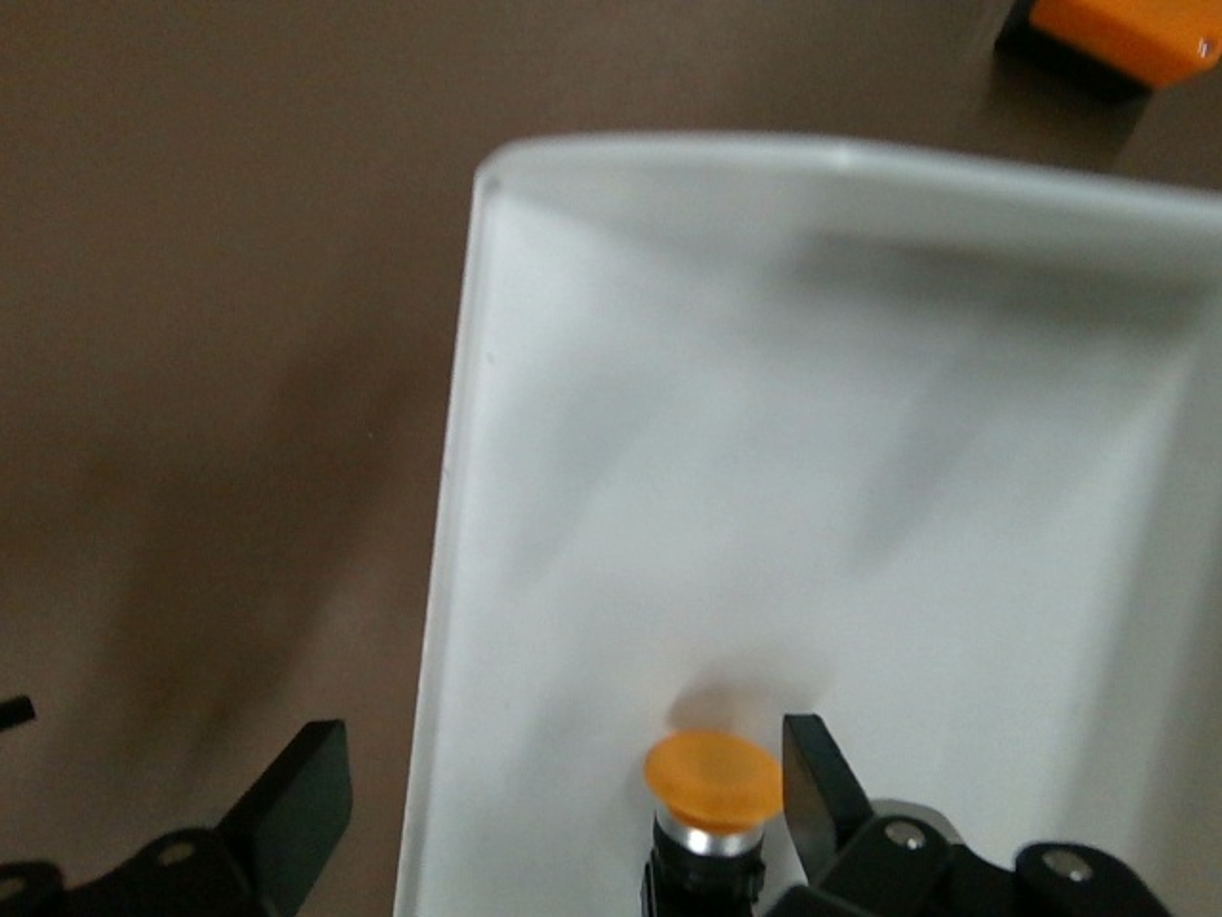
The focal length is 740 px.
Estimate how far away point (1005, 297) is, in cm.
19.5
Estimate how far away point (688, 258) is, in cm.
19.4
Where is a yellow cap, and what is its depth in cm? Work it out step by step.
Position in the image: (718, 782)
Edge pixels: (713, 732), (713, 831)
Size in the image = 831 − 732 = 99 px
Physical size ≈ 2.8 cm
Depth = focal length × physical size ÷ size in the image = 740 × 2.8 ÷ 99 = 20.9 cm
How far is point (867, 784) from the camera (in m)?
0.223
